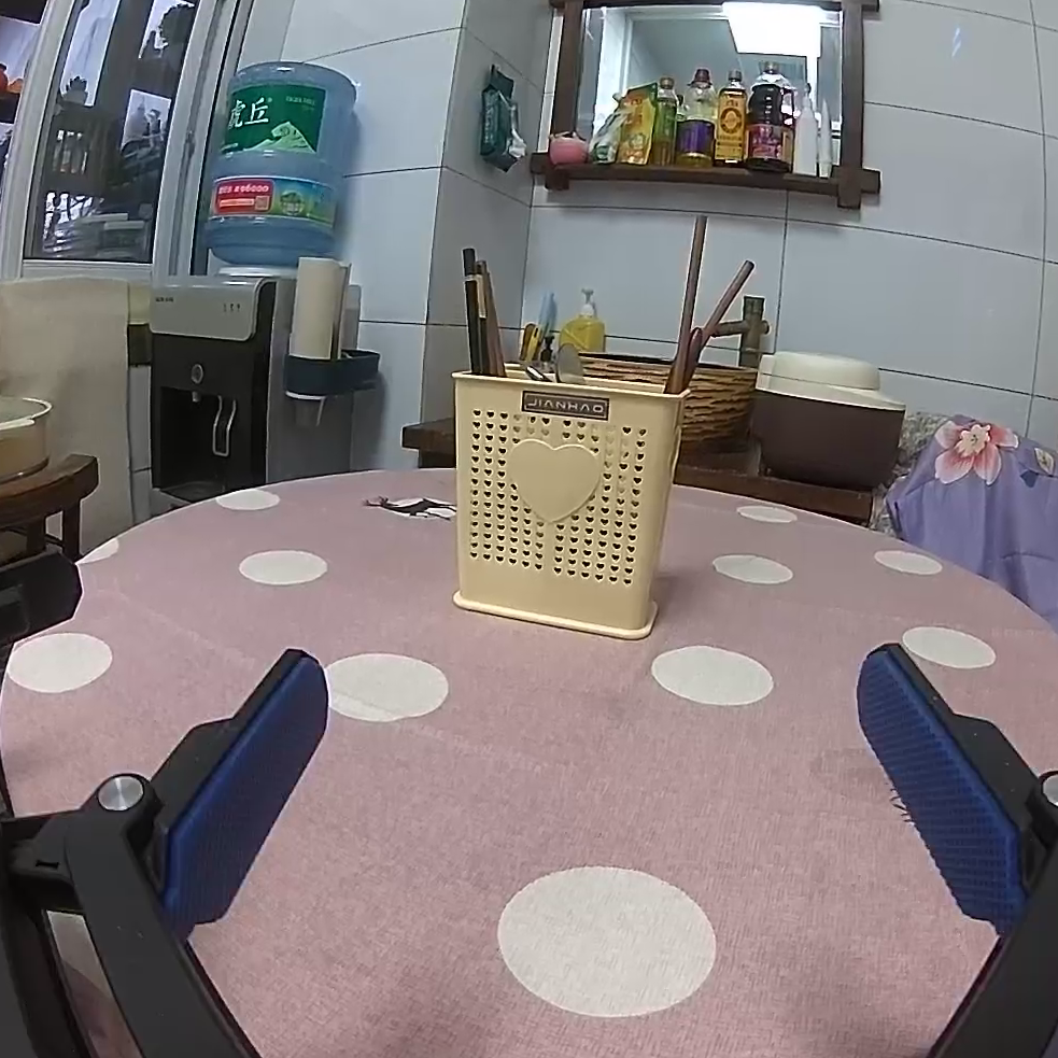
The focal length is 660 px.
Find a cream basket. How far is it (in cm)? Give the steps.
Pixel: (564, 475)
Edges: (457, 495), (665, 515)
Size in pixels = √((665 − 457)² + (515 − 495)²) = 209 px
Actual size ≈ 13.1 cm
Distance from the camera = focal length × actual size / size in pixels = 660 × 13.1 / 209 = 41.4 cm
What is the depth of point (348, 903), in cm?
17.5
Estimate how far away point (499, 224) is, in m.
1.361
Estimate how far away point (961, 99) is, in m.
1.130
